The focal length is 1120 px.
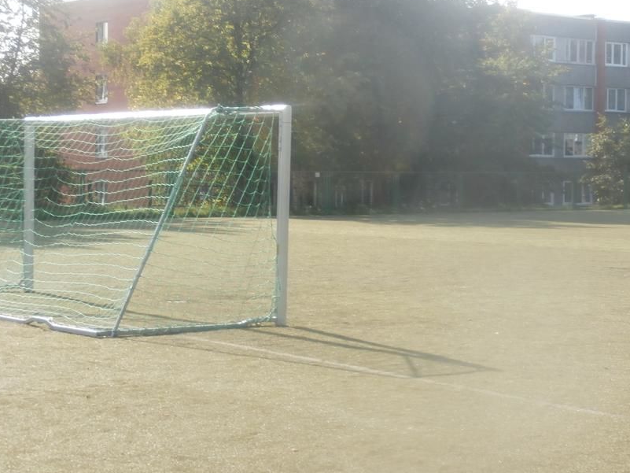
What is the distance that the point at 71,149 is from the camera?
17193 millimetres

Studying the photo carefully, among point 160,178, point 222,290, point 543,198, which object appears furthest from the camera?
point 543,198

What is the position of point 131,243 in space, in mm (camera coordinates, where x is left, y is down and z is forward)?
(3256, 124, 20112)

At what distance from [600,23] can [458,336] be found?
6063 centimetres

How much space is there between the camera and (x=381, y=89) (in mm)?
43934

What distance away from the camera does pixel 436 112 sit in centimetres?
4873

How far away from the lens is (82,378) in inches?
297

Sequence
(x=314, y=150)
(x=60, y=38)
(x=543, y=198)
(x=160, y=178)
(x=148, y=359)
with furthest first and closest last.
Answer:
(x=543, y=198) > (x=314, y=150) > (x=60, y=38) > (x=160, y=178) > (x=148, y=359)

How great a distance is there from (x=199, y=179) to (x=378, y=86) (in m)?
28.8

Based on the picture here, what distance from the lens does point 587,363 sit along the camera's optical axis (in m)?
8.34

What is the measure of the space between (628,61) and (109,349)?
211 ft

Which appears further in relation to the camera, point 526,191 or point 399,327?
point 526,191

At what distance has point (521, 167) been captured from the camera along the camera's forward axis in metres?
51.7

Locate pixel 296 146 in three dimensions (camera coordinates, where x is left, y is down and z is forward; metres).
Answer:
(0.72, -3.44, 43.12)

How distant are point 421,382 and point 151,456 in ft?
8.43

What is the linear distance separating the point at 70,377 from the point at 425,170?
42362mm

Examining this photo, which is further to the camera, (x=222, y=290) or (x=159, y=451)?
(x=222, y=290)

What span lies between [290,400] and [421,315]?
178 inches

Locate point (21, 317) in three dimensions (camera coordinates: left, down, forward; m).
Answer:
(2.71, 0.75, 10.51)

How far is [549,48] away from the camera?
53.2 meters

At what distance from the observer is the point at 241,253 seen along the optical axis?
795 inches

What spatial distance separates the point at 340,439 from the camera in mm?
5886

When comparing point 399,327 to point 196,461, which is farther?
point 399,327
